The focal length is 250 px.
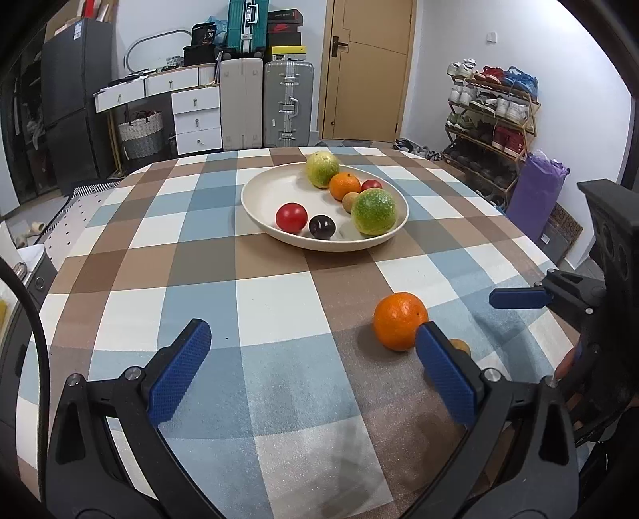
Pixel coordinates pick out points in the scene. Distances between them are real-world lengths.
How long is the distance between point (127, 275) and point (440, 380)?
0.861 feet

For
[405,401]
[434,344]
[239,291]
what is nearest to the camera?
[434,344]

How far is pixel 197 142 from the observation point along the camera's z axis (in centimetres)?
151.8

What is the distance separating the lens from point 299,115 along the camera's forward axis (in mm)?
1571

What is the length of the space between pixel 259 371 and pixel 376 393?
3.06 inches

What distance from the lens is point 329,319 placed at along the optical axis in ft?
0.59

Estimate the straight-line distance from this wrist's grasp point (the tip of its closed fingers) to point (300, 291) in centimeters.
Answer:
7.1

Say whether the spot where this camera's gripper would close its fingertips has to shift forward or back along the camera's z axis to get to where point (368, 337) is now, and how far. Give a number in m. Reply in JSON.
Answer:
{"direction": "forward", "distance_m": 0.040}

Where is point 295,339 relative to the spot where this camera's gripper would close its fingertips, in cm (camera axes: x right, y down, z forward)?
(-1.2, 2.9, 3.5)

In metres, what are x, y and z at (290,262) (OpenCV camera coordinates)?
(-0.020, 0.012, 0.227)

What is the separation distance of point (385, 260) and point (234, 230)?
0.532 feet

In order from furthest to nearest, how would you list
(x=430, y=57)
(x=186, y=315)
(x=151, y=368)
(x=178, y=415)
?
(x=430, y=57), (x=186, y=315), (x=178, y=415), (x=151, y=368)

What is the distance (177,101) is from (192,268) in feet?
5.49

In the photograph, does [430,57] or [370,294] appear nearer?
[370,294]

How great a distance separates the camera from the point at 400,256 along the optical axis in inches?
9.61

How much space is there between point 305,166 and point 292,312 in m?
0.22

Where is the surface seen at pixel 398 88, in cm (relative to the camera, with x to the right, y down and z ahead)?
(88.5, -166.3, 202.7)

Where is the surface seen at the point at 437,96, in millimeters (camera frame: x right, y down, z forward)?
(1155, -1424, 1735)

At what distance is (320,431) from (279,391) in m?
0.04

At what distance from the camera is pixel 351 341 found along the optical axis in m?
0.17

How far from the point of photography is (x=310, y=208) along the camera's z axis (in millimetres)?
298

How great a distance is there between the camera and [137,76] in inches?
41.61

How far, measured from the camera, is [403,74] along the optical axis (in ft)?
6.30

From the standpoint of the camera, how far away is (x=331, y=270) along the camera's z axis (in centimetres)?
22.2

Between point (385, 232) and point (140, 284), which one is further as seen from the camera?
point (385, 232)

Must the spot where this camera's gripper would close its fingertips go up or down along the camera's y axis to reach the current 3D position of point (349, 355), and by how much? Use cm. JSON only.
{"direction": "down", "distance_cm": 3.9}
